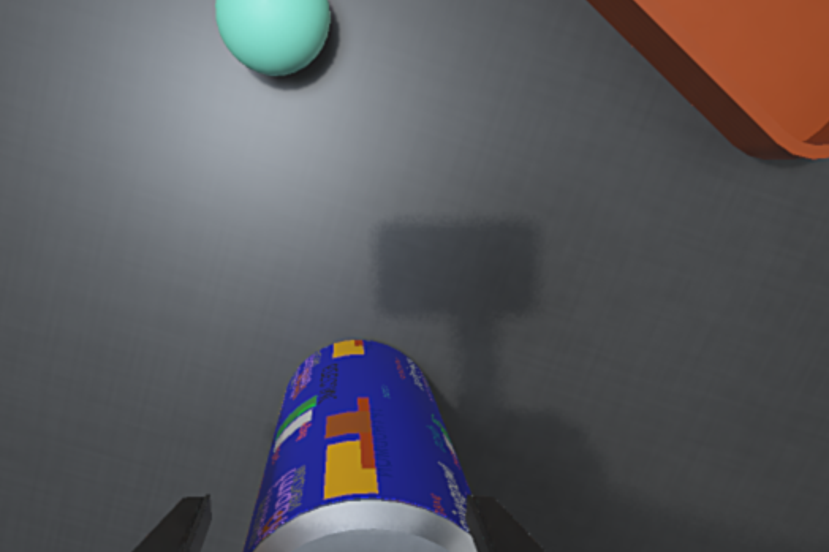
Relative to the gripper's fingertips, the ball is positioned 2 cm to the left, 12 cm up and 8 cm forward.
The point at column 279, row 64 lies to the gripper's left.
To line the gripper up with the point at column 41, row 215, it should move 12 cm to the left and 5 cm up.
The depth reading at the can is 11 cm.
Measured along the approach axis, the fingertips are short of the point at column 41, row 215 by 12 cm.
